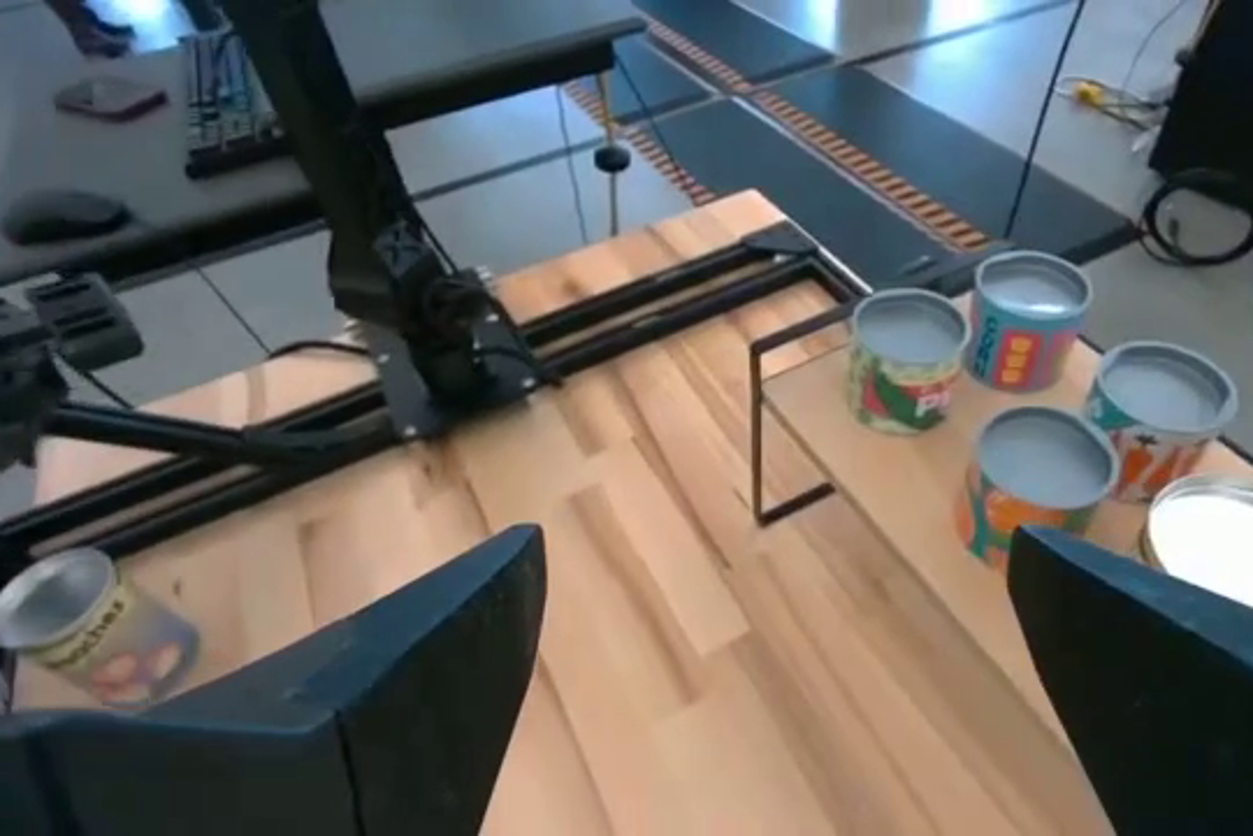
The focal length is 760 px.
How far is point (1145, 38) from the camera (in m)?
3.119
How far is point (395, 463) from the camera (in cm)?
65.2
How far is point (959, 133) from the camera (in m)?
2.708
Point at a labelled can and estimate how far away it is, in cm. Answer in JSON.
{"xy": [70, 616], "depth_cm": 45.3}
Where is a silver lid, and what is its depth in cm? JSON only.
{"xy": [1242, 537], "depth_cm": 26.6}
